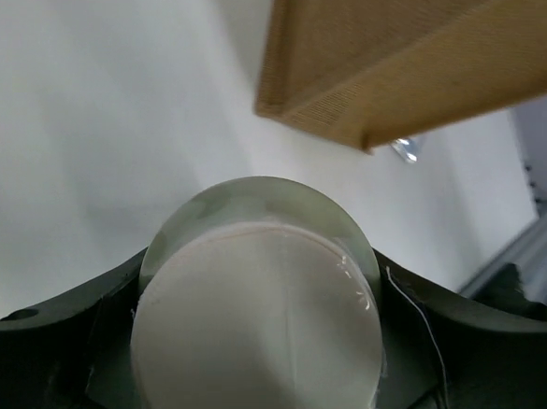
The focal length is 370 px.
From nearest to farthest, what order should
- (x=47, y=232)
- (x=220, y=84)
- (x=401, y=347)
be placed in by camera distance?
(x=401, y=347)
(x=47, y=232)
(x=220, y=84)

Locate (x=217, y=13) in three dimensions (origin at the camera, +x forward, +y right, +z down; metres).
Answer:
(0.314, -0.049, -0.167)

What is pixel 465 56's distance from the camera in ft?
0.761

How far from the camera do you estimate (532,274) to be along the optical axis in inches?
22.41

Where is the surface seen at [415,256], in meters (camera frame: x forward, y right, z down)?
(0.430, 0.167, 0.061)

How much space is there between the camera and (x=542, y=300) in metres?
0.583

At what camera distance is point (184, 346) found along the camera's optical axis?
7.3 centimetres

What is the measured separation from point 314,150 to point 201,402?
308 mm

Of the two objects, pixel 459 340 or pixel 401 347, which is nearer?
pixel 459 340

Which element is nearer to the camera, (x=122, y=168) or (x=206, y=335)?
(x=206, y=335)

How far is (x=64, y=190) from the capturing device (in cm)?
24.4

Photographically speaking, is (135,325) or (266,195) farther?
(266,195)

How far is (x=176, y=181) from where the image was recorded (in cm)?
28.5

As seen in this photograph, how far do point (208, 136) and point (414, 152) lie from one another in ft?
0.860

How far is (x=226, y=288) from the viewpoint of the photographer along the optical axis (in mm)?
74

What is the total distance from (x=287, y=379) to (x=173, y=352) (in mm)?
24

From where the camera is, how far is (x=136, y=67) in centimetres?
27.4

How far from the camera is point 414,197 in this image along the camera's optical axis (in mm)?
437

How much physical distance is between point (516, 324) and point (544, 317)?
0.455 meters

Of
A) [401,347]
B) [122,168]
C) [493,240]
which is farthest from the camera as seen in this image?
[493,240]

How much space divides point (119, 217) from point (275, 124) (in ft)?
0.527

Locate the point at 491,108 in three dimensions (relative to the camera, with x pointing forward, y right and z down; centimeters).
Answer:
(27.1, 16.3, -7.2)
